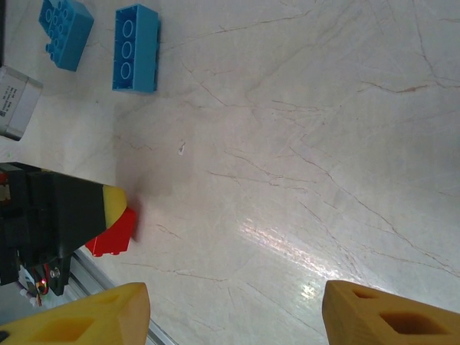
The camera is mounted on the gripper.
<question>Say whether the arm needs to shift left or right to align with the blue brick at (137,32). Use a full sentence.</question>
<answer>Compared with the jaws, the blue brick at (137,32) is off to the left.</answer>
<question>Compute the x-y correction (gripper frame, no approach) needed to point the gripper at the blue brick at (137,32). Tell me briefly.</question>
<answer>Shift 73 millimeters left and 76 millimeters up.</answer>
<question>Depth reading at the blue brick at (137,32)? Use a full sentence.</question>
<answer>The distance between the lens and the blue brick at (137,32) is 228 millimeters.</answer>
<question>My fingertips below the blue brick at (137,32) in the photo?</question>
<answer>Yes.</answer>
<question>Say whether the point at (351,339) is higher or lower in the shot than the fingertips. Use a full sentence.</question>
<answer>The point at (351,339) is lower in the shot.</answer>
